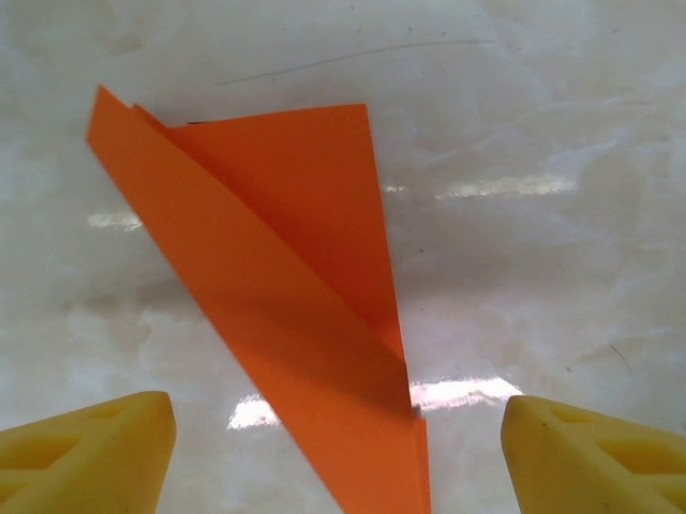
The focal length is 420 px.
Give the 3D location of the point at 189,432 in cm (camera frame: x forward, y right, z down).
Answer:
(13.9, -4.9, 5.7)

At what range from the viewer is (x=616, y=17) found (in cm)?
11.7

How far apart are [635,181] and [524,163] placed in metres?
0.04

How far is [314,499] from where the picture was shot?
0.14 metres

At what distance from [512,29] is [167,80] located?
0.10m

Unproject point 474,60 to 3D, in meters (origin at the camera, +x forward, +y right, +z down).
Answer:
(0.118, 0.039, -0.056)

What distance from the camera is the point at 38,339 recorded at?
13.0 cm

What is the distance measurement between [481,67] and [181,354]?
124mm

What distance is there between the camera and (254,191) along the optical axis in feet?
0.40

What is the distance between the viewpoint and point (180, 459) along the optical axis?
0.14 meters

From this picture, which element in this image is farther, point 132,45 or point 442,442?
point 442,442

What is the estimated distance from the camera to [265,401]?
0.450ft

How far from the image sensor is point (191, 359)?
133 millimetres

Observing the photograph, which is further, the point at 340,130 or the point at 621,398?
the point at 621,398

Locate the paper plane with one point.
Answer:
[289, 311]

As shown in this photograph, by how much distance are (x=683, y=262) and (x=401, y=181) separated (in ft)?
0.31

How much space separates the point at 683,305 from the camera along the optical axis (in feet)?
0.44

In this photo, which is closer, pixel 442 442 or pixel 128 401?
pixel 128 401
